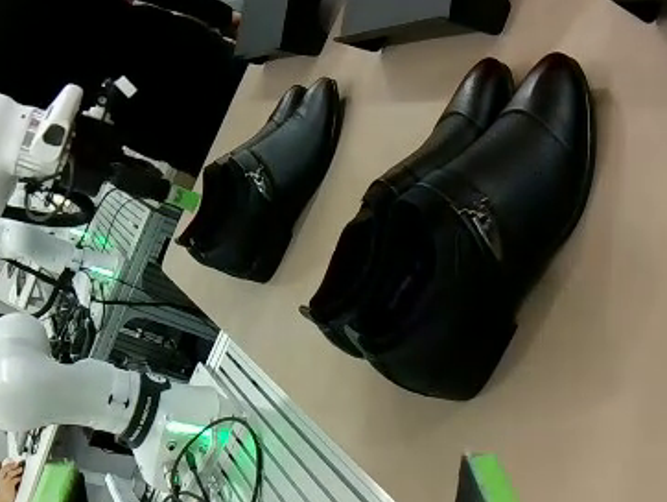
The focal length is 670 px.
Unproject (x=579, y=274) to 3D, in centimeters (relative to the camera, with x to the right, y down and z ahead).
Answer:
(16.7, 1.4, 43.2)

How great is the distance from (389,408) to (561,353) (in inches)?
6.71

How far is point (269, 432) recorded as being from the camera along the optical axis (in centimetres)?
94.1

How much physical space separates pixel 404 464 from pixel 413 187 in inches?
8.27

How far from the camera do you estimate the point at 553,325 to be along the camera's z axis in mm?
433

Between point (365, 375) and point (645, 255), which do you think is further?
point (365, 375)

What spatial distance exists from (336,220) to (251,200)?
11.1cm

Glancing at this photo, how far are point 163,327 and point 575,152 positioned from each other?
79.81 inches

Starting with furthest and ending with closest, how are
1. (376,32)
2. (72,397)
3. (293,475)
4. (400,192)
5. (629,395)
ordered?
(72,397) > (293,475) > (376,32) > (400,192) > (629,395)

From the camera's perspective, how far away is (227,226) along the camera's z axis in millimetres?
785

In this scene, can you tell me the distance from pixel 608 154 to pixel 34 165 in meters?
0.586

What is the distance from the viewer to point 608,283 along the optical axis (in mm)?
408

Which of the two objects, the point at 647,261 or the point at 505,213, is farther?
the point at 505,213

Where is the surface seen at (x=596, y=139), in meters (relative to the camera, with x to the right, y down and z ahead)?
(0.192, -0.082, 0.459)

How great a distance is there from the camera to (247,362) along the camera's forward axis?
1080 mm

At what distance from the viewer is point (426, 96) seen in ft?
2.200

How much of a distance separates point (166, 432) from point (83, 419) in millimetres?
133

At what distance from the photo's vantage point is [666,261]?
14.83 inches

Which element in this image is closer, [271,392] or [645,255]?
[645,255]

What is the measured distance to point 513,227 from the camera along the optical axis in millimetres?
430

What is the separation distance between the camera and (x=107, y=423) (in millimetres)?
979

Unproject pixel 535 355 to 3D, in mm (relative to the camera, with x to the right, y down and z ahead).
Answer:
(138, 69, 437)

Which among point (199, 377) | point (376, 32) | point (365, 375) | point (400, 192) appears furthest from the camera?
point (199, 377)
